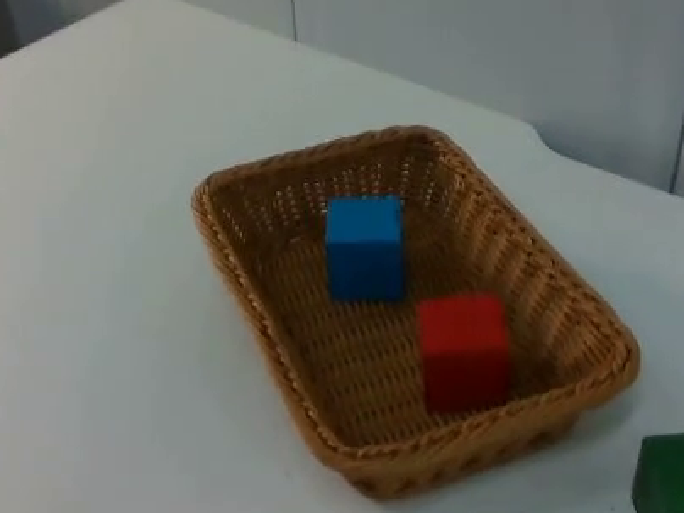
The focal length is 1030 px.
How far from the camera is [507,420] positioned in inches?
20.98

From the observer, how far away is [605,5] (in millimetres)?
784

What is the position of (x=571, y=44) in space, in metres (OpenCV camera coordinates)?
(0.180, -0.166, 0.820)

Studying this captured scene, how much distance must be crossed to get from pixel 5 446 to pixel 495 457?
29.4 cm

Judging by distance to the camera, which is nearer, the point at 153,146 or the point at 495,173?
the point at 495,173

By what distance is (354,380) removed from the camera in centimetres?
63.9

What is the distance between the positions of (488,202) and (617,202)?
147 millimetres

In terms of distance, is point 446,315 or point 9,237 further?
point 9,237

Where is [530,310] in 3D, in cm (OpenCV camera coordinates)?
(12.0, 3.4, 65.0)

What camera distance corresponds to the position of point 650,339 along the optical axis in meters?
0.667

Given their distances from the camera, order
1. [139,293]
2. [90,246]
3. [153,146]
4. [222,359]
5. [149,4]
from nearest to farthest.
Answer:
[222,359], [139,293], [90,246], [153,146], [149,4]

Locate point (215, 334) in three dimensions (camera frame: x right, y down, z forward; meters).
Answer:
(-0.085, 0.053, 0.695)

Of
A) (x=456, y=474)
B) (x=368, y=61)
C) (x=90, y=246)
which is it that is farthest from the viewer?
(x=368, y=61)

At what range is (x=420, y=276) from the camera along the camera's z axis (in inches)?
28.13

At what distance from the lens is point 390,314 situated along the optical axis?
2.246 ft

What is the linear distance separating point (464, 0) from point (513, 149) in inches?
5.13

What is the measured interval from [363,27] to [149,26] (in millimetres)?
243

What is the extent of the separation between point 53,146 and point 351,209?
33.0 centimetres

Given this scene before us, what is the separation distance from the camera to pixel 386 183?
2.503ft

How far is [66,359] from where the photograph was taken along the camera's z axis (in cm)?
68.2

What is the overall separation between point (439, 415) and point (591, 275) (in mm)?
181

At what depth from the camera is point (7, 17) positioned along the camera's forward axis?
135.9 centimetres

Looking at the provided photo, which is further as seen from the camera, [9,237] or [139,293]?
[9,237]
